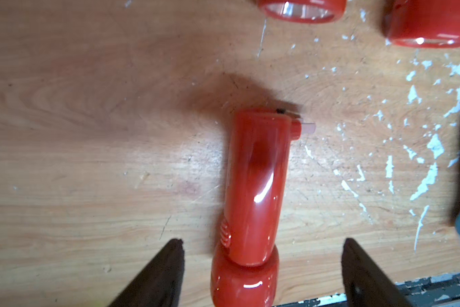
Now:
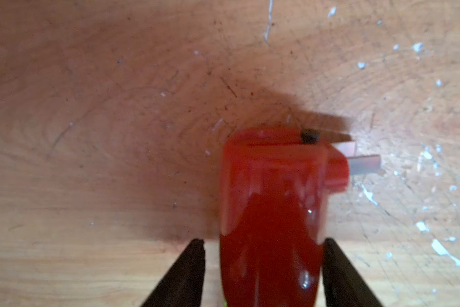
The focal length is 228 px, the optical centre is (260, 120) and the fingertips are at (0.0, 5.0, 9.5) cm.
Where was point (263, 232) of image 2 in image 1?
[258, 160]
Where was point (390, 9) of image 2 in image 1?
[321, 48]
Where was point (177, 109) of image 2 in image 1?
[200, 94]
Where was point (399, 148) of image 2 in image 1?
[325, 124]
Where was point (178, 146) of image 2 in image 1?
[198, 117]
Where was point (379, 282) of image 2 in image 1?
[313, 210]
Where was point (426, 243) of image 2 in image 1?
[338, 182]
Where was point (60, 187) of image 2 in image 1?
[105, 145]
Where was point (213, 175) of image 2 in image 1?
[218, 137]
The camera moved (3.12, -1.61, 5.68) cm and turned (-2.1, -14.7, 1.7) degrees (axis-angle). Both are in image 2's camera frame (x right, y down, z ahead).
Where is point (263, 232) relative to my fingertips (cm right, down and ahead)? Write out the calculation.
Same point in image 1: (258, 160)
Lens distortion: small
Without the rotation = (258, 160) rotated by (2.1, 14.7, -1.7) degrees = (319, 152)
Parallax in y = 152 - 232 = -80 px
Pixels from centre = 152 - 120 = 32 px
Depth = (focal length * move down - pixels from centre * move ahead) / parallax = (228 * (-1.61) - 32 * 5.68) / (-80) = (-367.08 - 181.76) / (-80) = -548.84 / (-80) = 6.9 cm
Right of the camera: about 0.1 cm
Down from the camera: about 3.2 cm
From the fingertips = (right, down, depth) - fingertips = (0.1, 3.2, 6.9) - (0.0, 5.0, 9.5) = (0.1, -1.8, -2.6) cm
If I closed now, would that point be between the fingertips? no
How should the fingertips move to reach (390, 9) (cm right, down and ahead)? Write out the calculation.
Same point in image 1: (321, 48)
Lens distortion: small, but non-square pixels can throw off triangulation
Depth: about 7.8 cm
Right of the camera: about 4.4 cm
Down from the camera: about -3.6 cm
From the fingertips = (right, down, depth) - fingertips = (4.4, -3.6, 7.8) - (0.0, 5.0, 9.5) = (4.4, -8.6, -1.7) cm
If I closed now, would that point be between the fingertips? no
